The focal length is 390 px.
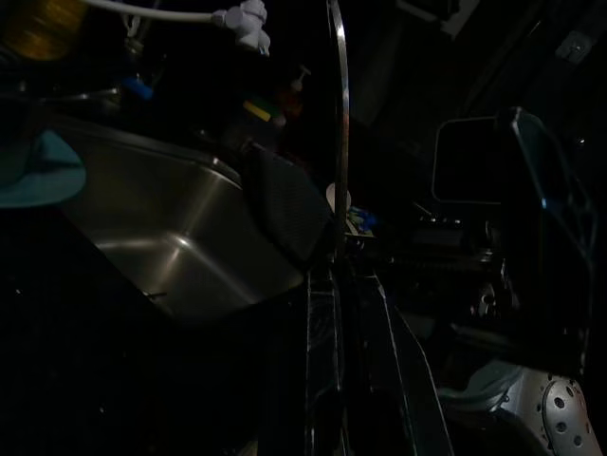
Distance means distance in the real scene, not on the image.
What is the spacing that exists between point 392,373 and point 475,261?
0.271 feet

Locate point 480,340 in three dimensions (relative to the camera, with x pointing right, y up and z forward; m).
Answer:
(0.059, -0.040, 0.132)

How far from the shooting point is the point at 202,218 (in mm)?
774

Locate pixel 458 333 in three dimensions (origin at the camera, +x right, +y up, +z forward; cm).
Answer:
(5.2, -3.7, 13.1)

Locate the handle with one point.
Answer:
[341, 142]

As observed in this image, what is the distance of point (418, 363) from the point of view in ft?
0.23

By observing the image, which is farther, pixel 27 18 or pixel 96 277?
pixel 27 18

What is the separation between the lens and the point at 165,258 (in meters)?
0.73

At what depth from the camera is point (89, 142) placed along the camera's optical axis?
1.780 feet

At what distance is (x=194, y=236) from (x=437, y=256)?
699mm

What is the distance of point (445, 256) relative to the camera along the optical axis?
0.14 meters

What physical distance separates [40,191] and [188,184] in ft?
1.57

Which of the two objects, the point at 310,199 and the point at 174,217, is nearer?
the point at 310,199

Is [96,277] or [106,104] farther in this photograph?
[106,104]

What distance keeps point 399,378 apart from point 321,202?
0.09 metres

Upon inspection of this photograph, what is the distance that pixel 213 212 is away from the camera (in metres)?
0.77

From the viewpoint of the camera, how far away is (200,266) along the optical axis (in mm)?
762

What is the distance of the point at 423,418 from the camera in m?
0.06
